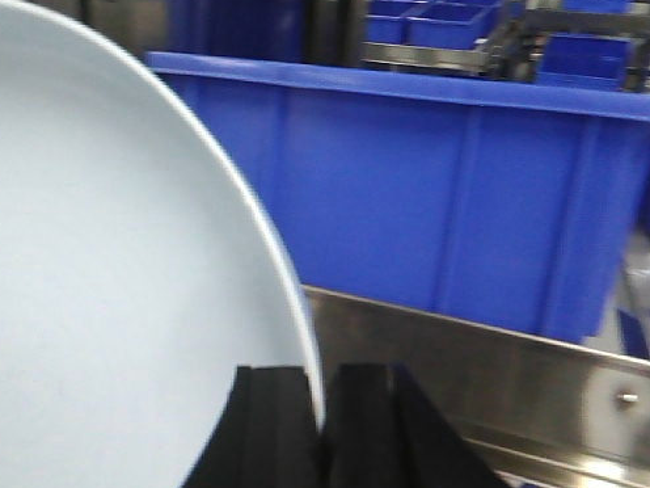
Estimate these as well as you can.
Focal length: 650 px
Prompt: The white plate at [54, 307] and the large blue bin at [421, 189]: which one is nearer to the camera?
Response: The white plate

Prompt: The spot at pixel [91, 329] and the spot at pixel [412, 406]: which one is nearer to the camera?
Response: The spot at pixel [412, 406]

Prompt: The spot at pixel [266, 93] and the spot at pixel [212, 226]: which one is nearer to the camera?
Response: The spot at pixel [212, 226]

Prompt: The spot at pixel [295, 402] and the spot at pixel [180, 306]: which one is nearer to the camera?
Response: The spot at pixel [295, 402]

